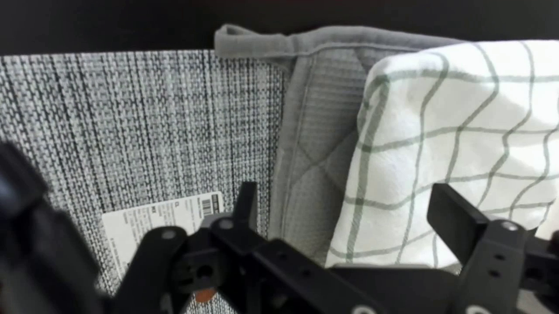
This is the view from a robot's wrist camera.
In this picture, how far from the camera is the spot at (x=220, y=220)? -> From where the picture was taken, the spot at (x=220, y=220) is about 11.6 cm away.
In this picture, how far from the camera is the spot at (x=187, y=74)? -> From where the picture was taken, the spot at (x=187, y=74) is about 14.2 cm away.
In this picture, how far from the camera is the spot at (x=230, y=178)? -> From where the picture was taken, the spot at (x=230, y=178) is about 16.8 cm away.
